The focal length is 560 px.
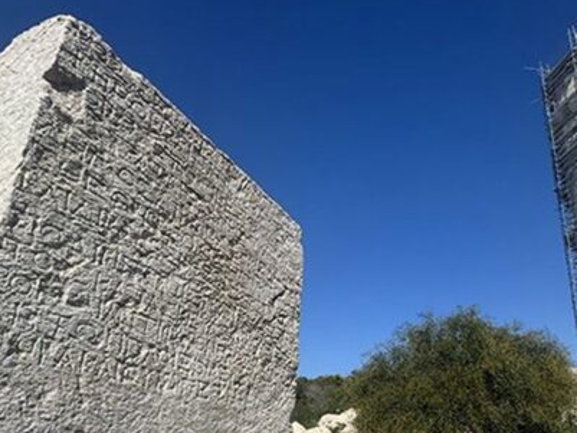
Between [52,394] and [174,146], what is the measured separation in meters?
1.37

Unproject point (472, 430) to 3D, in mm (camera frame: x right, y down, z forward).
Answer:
(4575, 5360, 13222)

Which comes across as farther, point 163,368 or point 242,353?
point 242,353

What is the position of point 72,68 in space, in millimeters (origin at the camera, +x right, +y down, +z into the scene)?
(-853, -596, 2483)

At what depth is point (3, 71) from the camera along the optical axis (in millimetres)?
2535

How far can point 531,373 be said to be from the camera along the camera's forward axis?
44.3 ft

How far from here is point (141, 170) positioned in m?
2.75

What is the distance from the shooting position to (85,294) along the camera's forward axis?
2.30 meters

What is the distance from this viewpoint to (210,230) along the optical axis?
3110 mm

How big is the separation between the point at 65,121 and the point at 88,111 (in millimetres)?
144

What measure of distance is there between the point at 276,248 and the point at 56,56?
1.73 m

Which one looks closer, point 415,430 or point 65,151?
point 65,151

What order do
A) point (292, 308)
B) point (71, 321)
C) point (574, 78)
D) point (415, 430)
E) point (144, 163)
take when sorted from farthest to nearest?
point (574, 78) > point (415, 430) > point (292, 308) > point (144, 163) > point (71, 321)

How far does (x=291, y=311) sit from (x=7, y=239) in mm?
1970

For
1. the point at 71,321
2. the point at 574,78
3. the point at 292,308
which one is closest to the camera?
the point at 71,321

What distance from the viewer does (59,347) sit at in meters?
2.15

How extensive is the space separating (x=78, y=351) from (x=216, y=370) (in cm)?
86

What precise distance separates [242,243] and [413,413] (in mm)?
11851

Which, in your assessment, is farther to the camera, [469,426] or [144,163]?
[469,426]

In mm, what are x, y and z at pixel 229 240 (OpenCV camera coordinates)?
(-316, 142, 3254)

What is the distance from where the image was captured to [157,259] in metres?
2.69

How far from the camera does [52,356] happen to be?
2115 mm

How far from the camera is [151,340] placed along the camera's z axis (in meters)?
2.56
